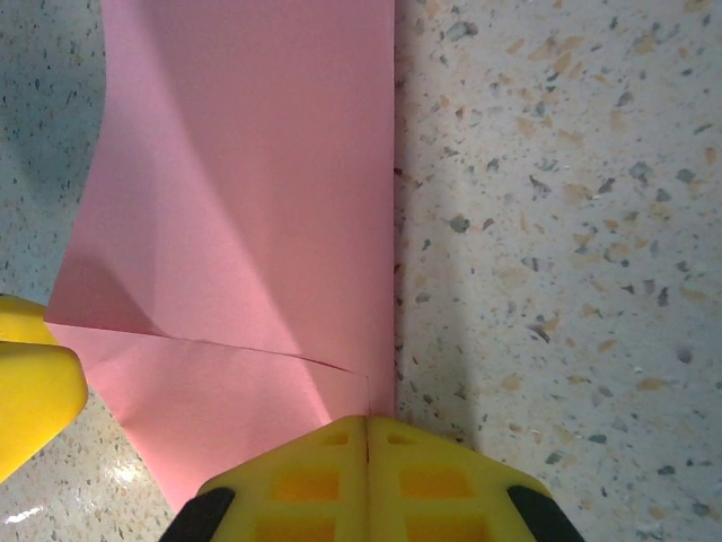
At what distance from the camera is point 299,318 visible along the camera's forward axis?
104mm

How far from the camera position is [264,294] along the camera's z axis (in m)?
0.108

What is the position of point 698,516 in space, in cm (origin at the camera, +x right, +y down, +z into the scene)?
(5.1, 3.7, 6.6)

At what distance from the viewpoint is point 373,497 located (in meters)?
0.061

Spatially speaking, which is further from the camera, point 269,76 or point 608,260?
point 269,76

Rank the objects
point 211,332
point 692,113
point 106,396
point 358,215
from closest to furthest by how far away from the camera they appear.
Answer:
point 692,113 < point 358,215 < point 211,332 < point 106,396

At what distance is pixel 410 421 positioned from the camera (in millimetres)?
91

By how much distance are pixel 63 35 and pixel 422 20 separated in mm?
142

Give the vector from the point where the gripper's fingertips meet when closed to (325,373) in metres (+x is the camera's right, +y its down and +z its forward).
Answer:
(-0.010, -0.012, 0.007)

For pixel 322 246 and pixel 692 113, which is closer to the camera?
pixel 692 113

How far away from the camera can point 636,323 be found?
0.070 meters

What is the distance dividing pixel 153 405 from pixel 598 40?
0.455 ft

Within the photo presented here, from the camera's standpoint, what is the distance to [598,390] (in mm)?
73

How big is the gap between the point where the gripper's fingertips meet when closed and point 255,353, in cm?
3.6

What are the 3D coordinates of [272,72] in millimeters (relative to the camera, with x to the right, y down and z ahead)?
(-22, -49, 105)

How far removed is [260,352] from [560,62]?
88 millimetres

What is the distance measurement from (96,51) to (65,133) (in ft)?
0.105

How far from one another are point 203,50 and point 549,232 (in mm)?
100

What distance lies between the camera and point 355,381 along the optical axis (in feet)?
0.317

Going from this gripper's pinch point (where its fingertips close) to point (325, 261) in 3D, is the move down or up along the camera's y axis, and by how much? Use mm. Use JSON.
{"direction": "up", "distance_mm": 38}

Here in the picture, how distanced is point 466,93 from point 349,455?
0.069 metres

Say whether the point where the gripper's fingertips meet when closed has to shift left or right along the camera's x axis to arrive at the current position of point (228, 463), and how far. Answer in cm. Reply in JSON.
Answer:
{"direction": "left", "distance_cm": 3.7}

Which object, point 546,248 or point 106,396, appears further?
point 106,396

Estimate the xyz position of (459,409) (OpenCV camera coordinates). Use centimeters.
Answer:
(1.9, 2.6, 8.5)

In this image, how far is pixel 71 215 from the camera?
15.7 centimetres

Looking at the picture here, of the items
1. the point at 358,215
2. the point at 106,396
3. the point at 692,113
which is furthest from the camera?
the point at 106,396

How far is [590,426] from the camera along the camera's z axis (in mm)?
74
